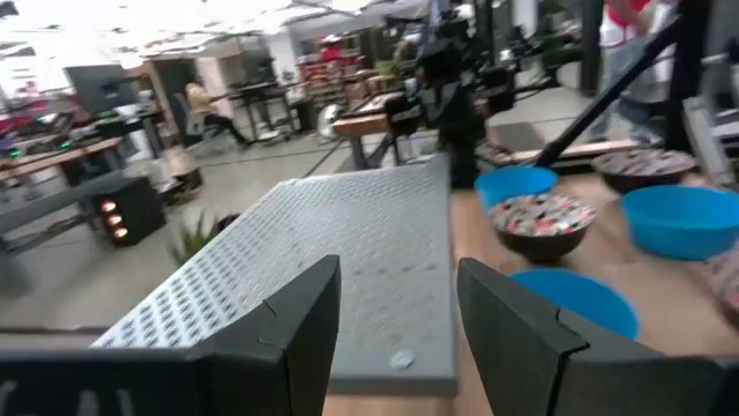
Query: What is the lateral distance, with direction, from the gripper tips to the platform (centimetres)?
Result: left by 1.5 cm
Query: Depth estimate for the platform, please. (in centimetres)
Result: roughly 34.9 cm
